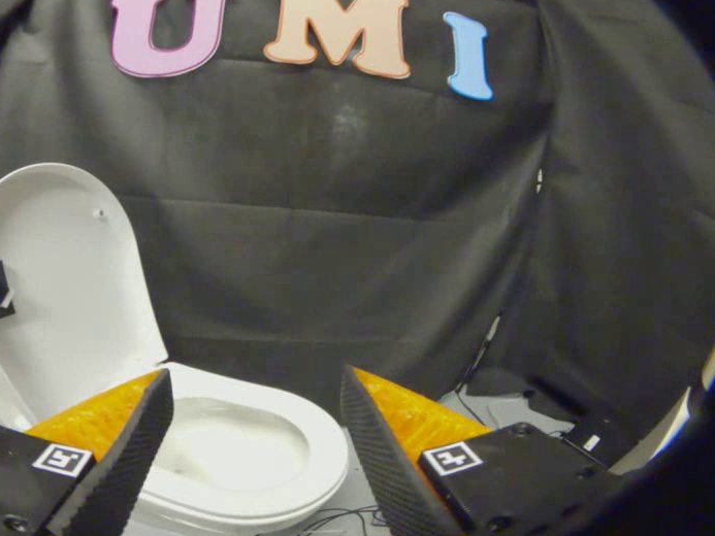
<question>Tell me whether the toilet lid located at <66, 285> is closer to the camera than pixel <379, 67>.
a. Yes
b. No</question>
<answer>a. Yes</answer>
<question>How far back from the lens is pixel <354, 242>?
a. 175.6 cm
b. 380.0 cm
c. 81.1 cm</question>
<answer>c. 81.1 cm</answer>
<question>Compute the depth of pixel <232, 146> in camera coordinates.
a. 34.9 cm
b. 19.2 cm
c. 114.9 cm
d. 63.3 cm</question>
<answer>d. 63.3 cm</answer>
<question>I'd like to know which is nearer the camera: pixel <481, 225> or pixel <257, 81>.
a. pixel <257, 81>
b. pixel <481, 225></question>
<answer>a. pixel <257, 81></answer>
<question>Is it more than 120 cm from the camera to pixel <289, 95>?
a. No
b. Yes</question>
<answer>a. No</answer>
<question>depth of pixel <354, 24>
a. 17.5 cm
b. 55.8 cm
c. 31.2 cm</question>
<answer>b. 55.8 cm</answer>
